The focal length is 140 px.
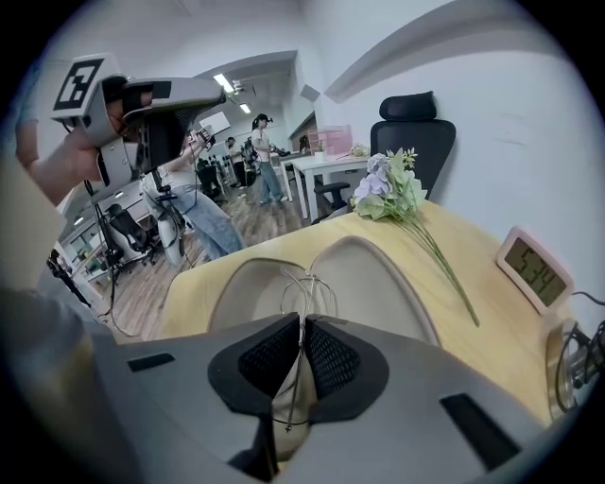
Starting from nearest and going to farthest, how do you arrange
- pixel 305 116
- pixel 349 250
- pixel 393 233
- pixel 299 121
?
pixel 349 250
pixel 393 233
pixel 305 116
pixel 299 121

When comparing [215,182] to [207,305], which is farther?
[215,182]

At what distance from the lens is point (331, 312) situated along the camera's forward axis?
0.13 meters

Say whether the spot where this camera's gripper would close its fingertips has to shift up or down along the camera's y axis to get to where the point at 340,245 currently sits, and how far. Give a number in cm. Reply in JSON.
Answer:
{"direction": "up", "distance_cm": 5.1}

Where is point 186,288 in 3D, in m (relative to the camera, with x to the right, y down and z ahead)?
(-0.185, 0.071, 0.182)

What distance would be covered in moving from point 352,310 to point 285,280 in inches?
3.17

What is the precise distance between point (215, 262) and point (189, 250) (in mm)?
2214

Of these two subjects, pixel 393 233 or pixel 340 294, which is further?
pixel 393 233

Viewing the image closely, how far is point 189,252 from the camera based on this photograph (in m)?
1.74

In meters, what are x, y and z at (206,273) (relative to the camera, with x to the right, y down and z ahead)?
(-0.158, 0.049, 0.203)

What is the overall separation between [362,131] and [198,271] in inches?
59.03

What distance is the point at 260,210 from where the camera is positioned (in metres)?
2.49

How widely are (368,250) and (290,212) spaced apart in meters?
2.15

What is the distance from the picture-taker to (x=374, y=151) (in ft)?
2.50

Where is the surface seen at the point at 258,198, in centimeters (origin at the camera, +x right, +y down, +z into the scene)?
(-102.1, -100.1, 303.3)

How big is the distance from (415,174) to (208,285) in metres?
0.87

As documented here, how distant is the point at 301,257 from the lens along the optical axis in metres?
0.21

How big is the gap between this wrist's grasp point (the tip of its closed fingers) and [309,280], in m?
0.05

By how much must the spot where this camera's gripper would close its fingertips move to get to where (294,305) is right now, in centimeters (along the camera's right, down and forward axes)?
(-0.3, 1.3, 3.7)

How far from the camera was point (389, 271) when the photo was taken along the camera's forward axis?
9.7cm

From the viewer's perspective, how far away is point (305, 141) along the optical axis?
2907 millimetres

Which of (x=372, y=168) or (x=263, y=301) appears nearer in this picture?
(x=263, y=301)

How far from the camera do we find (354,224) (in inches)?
9.90

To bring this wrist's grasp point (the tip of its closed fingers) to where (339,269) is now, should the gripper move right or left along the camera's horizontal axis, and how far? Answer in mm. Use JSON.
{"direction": "right", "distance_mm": 43}

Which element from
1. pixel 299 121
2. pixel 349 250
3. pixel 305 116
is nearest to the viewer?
pixel 349 250

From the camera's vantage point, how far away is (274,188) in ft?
8.27

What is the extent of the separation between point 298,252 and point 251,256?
7.6 centimetres
